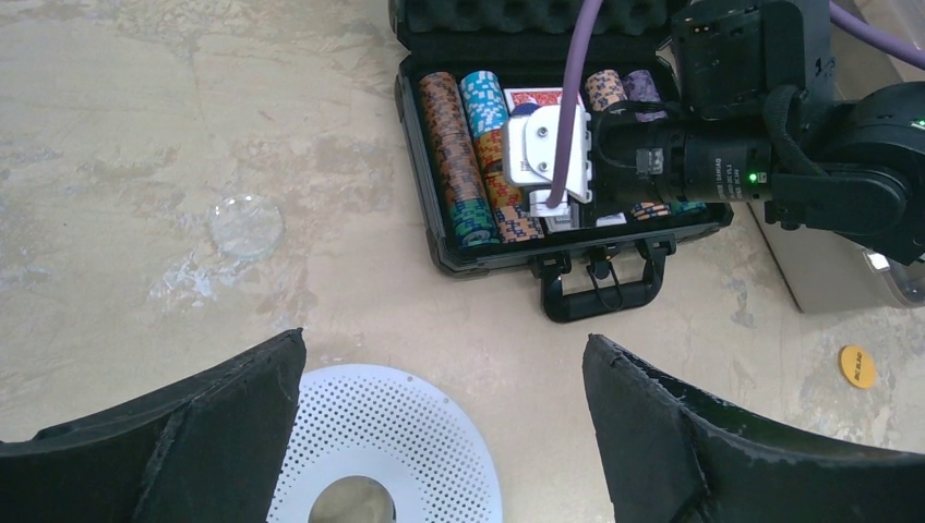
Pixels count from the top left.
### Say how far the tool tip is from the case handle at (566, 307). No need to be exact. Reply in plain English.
The separation between the fingertips and the case handle at (566, 307) measures 0.30 m.

